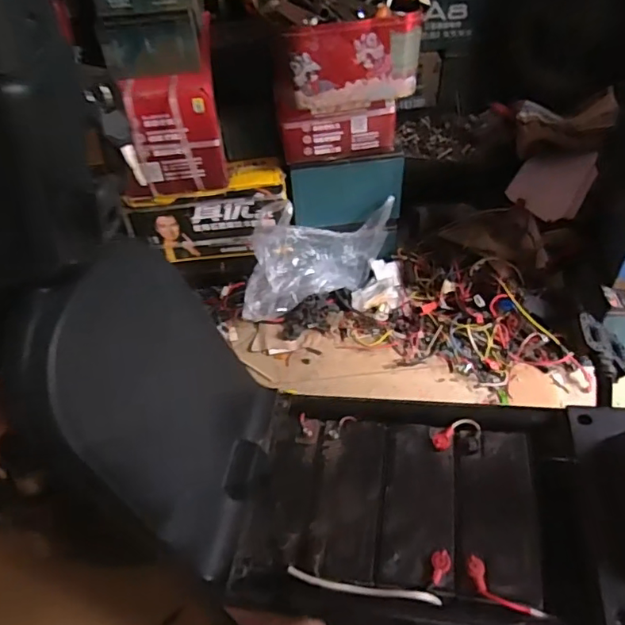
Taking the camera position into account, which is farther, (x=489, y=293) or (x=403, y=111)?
(x=403, y=111)

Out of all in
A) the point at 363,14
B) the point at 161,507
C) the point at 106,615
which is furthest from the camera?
the point at 363,14

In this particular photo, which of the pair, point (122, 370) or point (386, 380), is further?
point (386, 380)

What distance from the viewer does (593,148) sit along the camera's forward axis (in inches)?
39.87

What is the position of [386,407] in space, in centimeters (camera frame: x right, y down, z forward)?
(8.9, 11.4, 63.7)

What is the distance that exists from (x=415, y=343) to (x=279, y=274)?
318 millimetres

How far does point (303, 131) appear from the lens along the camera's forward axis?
962mm

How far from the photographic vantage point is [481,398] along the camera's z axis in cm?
101.7

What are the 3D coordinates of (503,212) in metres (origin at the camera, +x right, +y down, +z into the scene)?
(0.428, -0.223, 1.193)

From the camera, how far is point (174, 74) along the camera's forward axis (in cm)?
92.3

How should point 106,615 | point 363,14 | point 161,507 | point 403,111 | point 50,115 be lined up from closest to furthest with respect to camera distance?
point 50,115
point 161,507
point 106,615
point 363,14
point 403,111

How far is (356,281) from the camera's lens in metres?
1.200

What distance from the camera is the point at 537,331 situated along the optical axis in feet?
3.457

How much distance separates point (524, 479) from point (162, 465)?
36.7 centimetres

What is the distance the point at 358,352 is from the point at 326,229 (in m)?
0.267

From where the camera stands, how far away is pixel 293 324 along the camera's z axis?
45.52 inches

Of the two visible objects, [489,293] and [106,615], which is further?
[489,293]

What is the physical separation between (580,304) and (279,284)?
0.613m

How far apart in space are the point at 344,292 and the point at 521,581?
73.5cm

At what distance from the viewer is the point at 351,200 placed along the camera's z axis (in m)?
1.096

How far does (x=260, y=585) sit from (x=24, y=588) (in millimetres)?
545

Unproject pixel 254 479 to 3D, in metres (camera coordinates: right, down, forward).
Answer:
(-0.063, 0.181, 0.579)

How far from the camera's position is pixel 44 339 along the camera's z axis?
1.256 feet
